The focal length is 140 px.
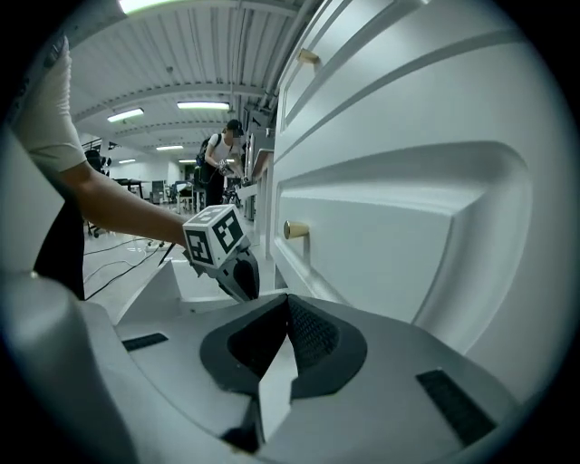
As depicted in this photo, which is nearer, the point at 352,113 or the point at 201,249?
the point at 352,113

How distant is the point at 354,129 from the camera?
3.17 inches

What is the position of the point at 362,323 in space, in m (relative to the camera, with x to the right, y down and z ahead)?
(0.048, 0.061, 0.072)

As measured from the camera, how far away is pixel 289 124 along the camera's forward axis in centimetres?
20.8

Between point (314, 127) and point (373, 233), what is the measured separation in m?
0.131

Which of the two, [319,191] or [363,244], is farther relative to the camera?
[319,191]

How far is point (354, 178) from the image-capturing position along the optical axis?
89mm

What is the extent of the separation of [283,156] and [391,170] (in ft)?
0.698

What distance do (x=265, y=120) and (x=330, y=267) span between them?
424.7cm

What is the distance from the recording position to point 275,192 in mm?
281

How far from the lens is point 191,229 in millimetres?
187

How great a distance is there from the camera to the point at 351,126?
0.083 meters

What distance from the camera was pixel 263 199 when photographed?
138.3 centimetres

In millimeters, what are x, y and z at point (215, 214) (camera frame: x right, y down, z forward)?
(-119, -25, 203)

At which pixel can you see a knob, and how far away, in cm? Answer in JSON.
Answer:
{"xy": [294, 231], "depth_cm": 14.3}

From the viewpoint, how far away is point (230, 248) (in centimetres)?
21.5

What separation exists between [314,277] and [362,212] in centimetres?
9.4

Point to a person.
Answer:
(218, 164)

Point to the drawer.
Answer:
(155, 285)
